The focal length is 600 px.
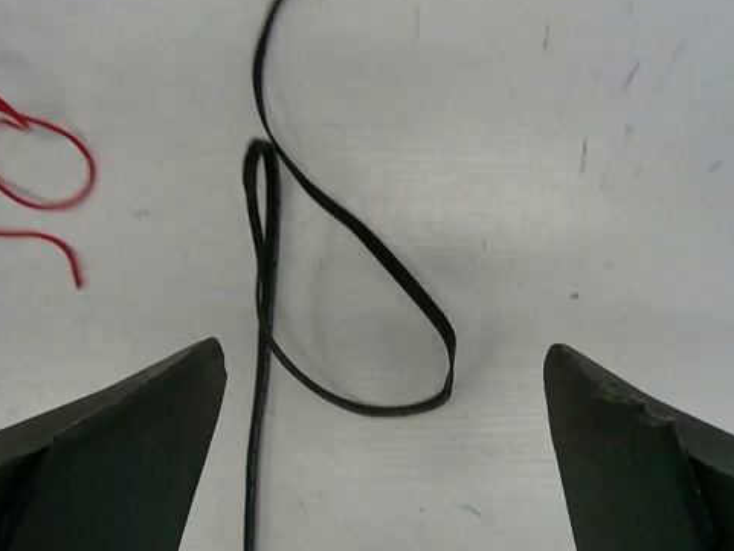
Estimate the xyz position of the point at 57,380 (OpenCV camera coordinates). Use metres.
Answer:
(-0.164, 0.056, 0.326)

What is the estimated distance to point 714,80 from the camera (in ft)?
0.908

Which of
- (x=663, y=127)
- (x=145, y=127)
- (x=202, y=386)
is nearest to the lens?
(x=202, y=386)

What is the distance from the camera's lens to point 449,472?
304 millimetres

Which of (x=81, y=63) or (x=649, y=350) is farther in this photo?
(x=81, y=63)

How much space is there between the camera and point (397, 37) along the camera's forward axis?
0.964ft

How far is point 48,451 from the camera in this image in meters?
0.082

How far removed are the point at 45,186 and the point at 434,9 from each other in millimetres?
217

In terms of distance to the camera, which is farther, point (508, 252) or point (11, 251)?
point (11, 251)

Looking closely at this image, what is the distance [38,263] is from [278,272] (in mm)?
127

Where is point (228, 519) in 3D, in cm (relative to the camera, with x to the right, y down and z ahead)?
(-7.4, 13.0, 32.0)

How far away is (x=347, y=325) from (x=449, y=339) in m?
0.052

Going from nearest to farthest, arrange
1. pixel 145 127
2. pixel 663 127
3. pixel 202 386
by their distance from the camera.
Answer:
pixel 202 386 → pixel 663 127 → pixel 145 127

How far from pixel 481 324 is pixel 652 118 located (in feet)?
0.427

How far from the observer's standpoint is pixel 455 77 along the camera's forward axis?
292 mm

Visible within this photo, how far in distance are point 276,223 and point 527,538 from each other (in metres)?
0.207

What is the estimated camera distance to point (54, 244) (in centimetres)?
32.1

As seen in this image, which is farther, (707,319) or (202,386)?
(707,319)

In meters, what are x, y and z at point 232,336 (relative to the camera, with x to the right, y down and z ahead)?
(-0.069, 0.032, 0.313)

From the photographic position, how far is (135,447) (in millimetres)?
103

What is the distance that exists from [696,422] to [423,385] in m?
0.214

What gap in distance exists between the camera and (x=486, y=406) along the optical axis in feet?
0.982

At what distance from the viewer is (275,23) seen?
0.301 meters
